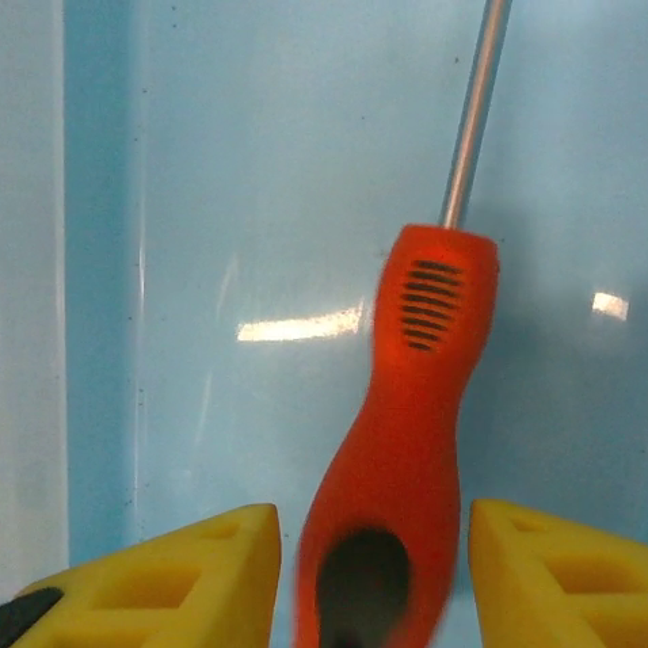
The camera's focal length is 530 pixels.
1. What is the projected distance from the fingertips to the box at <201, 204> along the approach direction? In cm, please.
Roughly 7.0 cm.
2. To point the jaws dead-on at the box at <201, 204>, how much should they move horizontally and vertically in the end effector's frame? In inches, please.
Left by 1.8 in, up by 1.6 in.
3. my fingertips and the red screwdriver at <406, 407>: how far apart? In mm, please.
Roughly 22 mm.
